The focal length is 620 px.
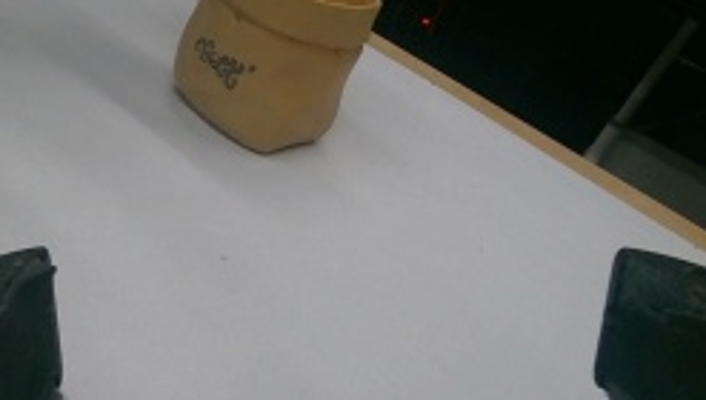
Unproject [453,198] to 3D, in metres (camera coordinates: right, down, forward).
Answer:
(0.051, 0.000, 0.335)

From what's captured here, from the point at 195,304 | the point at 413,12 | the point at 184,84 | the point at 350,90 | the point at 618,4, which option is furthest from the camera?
the point at 413,12

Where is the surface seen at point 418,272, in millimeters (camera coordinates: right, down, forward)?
(27, 31, 266)

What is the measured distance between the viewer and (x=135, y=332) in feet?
0.593

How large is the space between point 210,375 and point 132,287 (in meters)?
0.041

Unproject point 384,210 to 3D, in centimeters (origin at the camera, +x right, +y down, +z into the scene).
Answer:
(1.4, 0.5, 29.7)

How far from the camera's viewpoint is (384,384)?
205 mm

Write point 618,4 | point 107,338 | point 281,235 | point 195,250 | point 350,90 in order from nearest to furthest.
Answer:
point 107,338 < point 195,250 < point 281,235 < point 350,90 < point 618,4

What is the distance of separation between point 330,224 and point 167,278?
0.085 metres

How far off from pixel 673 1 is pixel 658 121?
24.70 inches

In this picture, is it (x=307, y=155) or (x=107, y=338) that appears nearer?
(x=107, y=338)

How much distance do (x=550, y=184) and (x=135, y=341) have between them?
291mm

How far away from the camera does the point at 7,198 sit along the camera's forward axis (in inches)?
8.08

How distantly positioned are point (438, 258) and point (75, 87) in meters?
0.186

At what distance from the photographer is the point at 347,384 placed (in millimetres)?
198

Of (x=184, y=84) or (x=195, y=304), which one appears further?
(x=184, y=84)

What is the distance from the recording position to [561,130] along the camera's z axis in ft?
5.549

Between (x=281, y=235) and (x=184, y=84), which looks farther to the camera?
(x=184, y=84)

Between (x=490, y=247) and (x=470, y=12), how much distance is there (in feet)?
5.234

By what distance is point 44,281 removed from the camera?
0.081 m

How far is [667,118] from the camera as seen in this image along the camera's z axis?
1581 mm

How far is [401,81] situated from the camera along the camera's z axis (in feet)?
1.495

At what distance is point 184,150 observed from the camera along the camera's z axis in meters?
0.274
